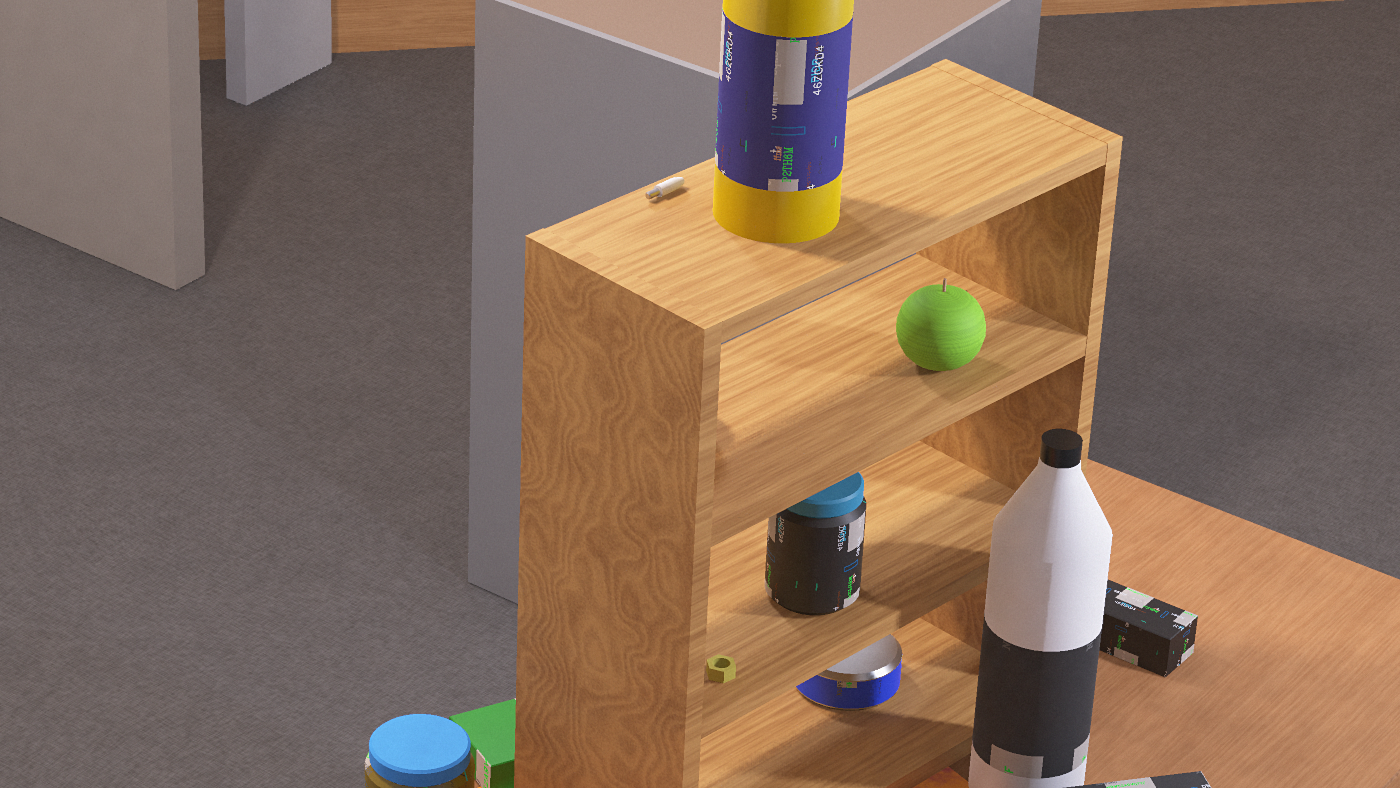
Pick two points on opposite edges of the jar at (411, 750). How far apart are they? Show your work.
Physical size ~ 7.2 cm
Edge pixels: (369, 750), (470, 750)
Apparent size = 470 - 369 = 101 px
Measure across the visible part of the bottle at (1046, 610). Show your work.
Physical size ~ 8.7 cm
Edge pixels: (985, 605), (1102, 616)
Apparent size = sqrt((1102 - 985)**2 + (616 - 605)**2) = 118 px
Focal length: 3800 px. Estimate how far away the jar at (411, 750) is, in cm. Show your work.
Distance = focal length * physical size / apparent size = 3800 * 7.2 / 101 = 270.9 cm
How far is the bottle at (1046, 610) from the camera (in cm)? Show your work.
Distance = focal length * physical size / apparent size = 3800 * 8.7 / 118 = 280.2 cm
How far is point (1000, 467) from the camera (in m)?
2.945
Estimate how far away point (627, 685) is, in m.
2.680
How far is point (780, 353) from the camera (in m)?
2.788
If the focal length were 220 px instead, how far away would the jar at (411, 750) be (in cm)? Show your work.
Distance = focal length * physical size / apparent size = 220 * 7.2 / 101 = 15.7 cm
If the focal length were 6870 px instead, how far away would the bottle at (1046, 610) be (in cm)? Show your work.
Distance = focal length * physical size / apparent size = 6870 * 8.7 / 118 = 506.5 cm
